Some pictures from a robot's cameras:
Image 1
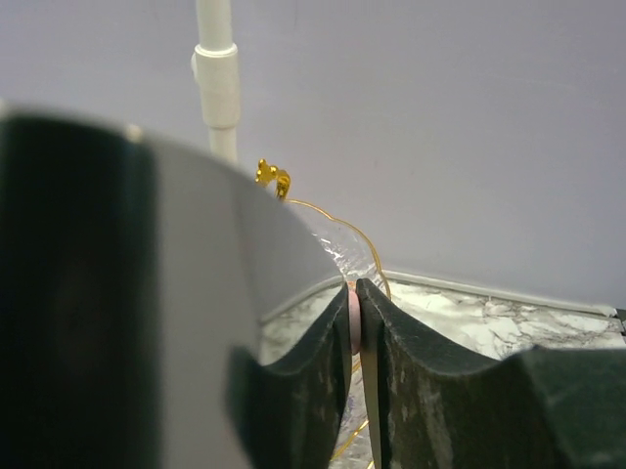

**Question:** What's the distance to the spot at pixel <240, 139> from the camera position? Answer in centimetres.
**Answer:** 46.8cm.

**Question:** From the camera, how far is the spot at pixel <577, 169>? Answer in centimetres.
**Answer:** 42.1cm.

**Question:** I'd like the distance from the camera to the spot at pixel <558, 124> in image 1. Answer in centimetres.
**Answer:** 39.0cm.

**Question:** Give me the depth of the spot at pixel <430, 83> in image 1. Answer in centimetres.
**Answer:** 38.5cm.

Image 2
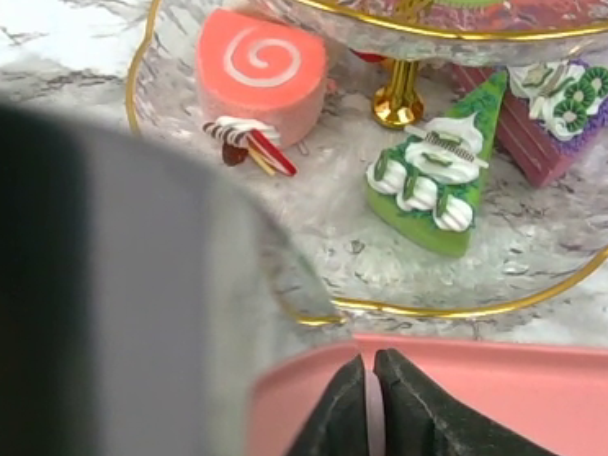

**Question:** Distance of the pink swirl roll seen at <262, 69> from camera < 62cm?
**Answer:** Yes.

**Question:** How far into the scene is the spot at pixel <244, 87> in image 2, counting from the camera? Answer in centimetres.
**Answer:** 27.4cm.

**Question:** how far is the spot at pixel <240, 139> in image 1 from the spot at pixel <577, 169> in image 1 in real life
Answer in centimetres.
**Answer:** 38.8cm.

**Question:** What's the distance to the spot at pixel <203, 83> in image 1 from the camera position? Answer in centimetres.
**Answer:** 31.3cm.

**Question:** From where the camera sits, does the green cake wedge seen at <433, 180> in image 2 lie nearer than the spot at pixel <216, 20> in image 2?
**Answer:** Yes.

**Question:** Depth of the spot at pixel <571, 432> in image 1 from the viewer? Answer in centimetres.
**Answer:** 2.9cm.

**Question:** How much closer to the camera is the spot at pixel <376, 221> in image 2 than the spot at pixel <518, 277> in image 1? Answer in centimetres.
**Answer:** 27.2cm.

